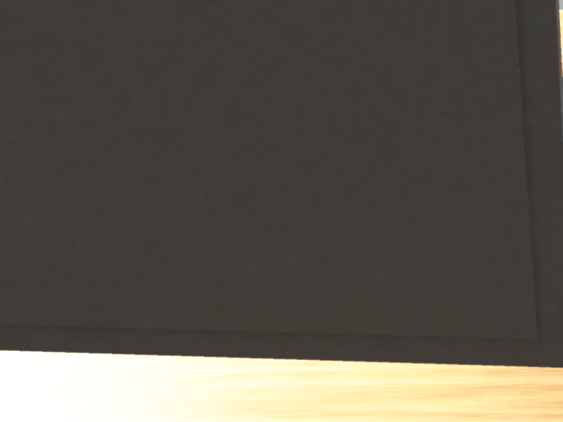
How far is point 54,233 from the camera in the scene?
20.06 inches

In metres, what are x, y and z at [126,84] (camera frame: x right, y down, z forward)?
(-0.038, -0.031, 0.471)

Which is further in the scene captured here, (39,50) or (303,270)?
(303,270)

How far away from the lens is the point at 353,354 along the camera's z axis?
0.521 metres

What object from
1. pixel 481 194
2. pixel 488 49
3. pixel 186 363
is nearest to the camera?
pixel 488 49

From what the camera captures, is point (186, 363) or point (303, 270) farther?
point (186, 363)

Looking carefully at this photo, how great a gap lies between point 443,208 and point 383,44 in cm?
5.1

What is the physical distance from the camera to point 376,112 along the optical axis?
464mm

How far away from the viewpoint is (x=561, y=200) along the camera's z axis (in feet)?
1.552

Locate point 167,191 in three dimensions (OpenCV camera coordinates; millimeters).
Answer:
(-29, -5, 493)

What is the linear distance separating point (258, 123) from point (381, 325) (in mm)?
72

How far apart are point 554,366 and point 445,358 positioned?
0.029m

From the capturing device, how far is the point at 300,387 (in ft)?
2.373

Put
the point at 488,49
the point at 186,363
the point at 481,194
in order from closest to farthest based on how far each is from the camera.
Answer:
the point at 488,49 < the point at 481,194 < the point at 186,363

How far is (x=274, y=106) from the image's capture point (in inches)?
18.43

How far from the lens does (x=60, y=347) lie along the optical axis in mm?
540

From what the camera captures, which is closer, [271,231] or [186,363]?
[271,231]

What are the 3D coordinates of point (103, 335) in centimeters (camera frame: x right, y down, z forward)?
(-4.9, 3.4, 53.3)

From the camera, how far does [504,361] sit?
0.513m

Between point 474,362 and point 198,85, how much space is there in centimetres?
11.1

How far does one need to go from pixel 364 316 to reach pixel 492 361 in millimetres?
36

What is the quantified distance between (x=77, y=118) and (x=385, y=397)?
0.265 meters

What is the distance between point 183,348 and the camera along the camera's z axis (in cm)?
53.1
